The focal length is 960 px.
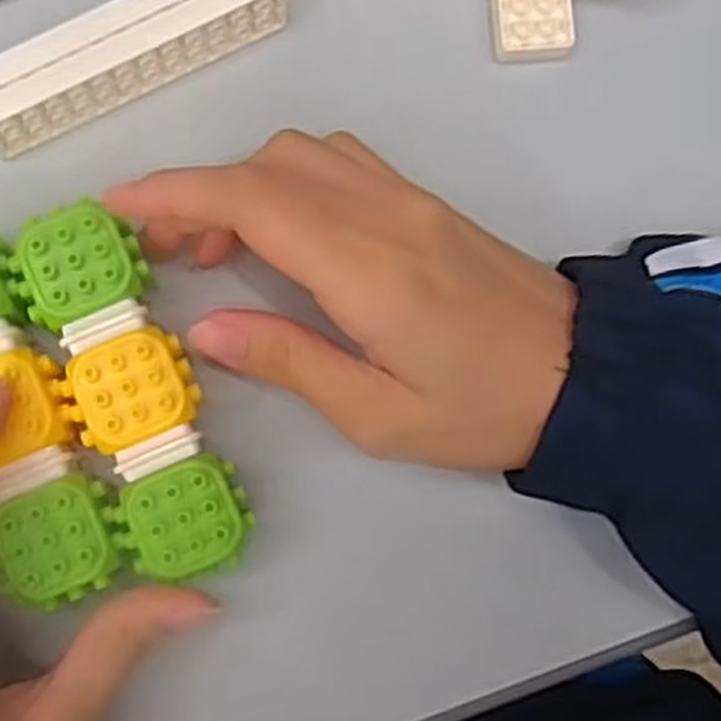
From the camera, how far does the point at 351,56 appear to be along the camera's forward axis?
32.9 centimetres

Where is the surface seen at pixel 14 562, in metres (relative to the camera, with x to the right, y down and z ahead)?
(-0.097, 0.057, 0.259)

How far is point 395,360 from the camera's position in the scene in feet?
0.836

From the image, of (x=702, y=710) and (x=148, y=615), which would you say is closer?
(x=148, y=615)

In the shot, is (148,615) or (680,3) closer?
(148,615)

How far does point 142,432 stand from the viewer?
10.63 inches

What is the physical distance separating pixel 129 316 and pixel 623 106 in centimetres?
18.1

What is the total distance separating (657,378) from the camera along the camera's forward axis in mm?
265

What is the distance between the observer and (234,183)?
24.2 centimetres

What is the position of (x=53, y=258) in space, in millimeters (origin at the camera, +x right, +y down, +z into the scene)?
(-89, -29, 269)

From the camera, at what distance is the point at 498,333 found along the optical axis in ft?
0.850

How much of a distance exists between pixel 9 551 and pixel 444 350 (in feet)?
0.433

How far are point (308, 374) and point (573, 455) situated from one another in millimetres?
74

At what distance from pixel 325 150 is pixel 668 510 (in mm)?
138

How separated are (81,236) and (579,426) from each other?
148 mm

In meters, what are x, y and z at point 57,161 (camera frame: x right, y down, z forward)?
(-0.101, -0.066, 0.311)

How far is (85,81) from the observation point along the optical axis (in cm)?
29.2

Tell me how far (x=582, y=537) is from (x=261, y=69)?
0.601 ft

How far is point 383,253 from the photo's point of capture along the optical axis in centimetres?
24.5

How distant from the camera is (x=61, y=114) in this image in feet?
0.975
